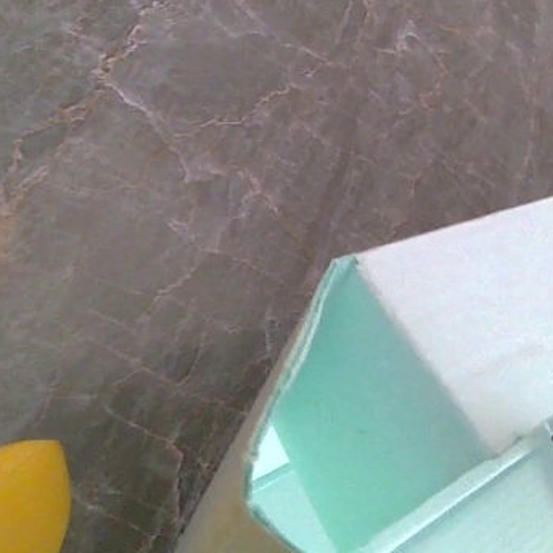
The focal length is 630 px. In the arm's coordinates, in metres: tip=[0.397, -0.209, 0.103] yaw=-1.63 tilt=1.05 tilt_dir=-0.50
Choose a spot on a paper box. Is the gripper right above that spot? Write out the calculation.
Paper box: pixel (393, 471)
Where the gripper would land: (112, 485)
Gap right in the image ~ 0.020 m
Gap up in the image ~ -0.001 m
Image right, in the arm's axes = (cos(yaw), sin(yaw)) = (cos(-1.63), sin(-1.63)) = (-0.059, -0.998)
Image up, in the arm's axes = (-sin(yaw), cos(yaw)) = (0.998, -0.059)
Move = gap right * image right + gap up * image up = 0.020 * (-0.059, -0.998) + (-0.001) * (0.998, -0.059) = (-0.002, -0.020) m
Goal = tip + move = (0.397, -0.209) + (-0.002, -0.020) = (0.395, -0.229) m
Length of the move = sqrt((-0.002)**2 + (-0.020)**2) = 0.02010 m
Lined up (within 0.02 m)? 0.02010 >= 0.02, so no
